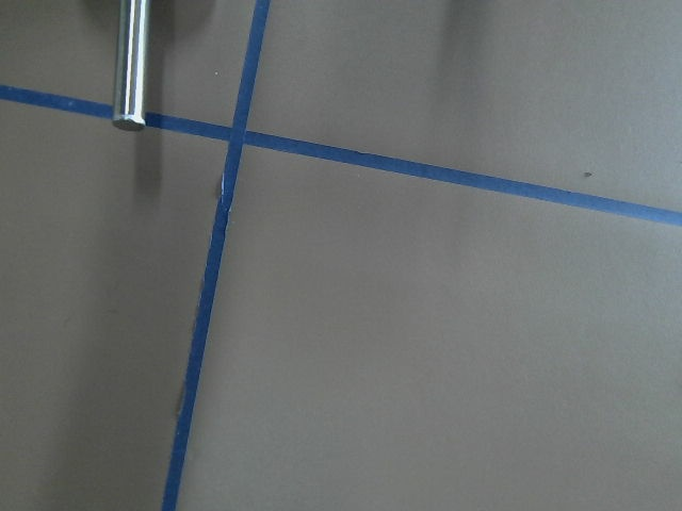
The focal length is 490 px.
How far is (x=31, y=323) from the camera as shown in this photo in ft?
1.121

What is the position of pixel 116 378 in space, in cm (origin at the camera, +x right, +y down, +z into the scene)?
(-15.8, 8.7, 34.5)

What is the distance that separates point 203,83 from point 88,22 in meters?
0.090

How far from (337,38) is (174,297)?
22.0 cm

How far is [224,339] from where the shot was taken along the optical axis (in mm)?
350

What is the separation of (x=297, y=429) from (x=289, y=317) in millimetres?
80

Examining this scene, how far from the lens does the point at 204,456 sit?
34.7 cm

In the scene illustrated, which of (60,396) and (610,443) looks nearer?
(60,396)

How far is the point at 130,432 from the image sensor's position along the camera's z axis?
13.57 inches

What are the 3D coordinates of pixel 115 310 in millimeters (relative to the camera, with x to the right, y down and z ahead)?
(-159, 40, 346)

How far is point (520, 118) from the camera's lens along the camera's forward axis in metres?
0.366

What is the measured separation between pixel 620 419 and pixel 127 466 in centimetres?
36.0

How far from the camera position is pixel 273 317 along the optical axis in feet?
1.155

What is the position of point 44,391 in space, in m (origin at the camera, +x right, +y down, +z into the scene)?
(-0.207, 0.096, 0.342)

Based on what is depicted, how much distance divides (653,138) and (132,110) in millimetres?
369

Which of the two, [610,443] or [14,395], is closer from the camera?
[14,395]

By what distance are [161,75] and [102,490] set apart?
0.295 m

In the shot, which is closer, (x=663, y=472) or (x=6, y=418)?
(x=6, y=418)

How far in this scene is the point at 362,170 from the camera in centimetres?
35.8

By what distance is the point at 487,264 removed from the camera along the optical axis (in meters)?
0.363

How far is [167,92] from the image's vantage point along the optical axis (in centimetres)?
35.0
